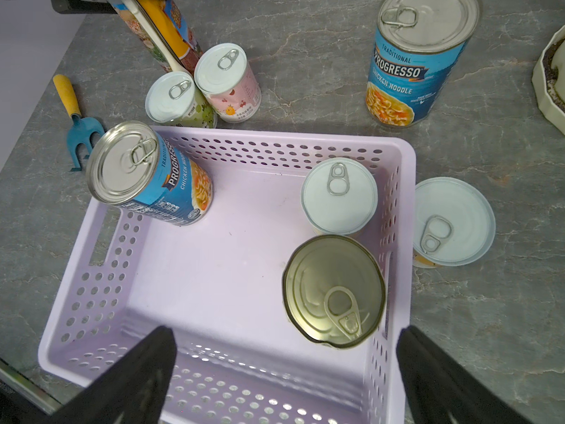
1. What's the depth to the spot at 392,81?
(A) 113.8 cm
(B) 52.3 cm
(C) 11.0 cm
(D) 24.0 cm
D
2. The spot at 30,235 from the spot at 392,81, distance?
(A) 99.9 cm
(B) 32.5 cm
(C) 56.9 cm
C
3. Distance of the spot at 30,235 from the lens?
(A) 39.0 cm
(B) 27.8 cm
A
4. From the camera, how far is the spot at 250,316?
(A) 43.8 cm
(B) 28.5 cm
B
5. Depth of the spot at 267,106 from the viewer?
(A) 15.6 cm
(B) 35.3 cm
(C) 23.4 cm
B
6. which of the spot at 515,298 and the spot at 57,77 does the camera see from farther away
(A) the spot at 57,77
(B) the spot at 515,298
A
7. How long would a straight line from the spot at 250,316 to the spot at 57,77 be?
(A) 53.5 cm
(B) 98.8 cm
A
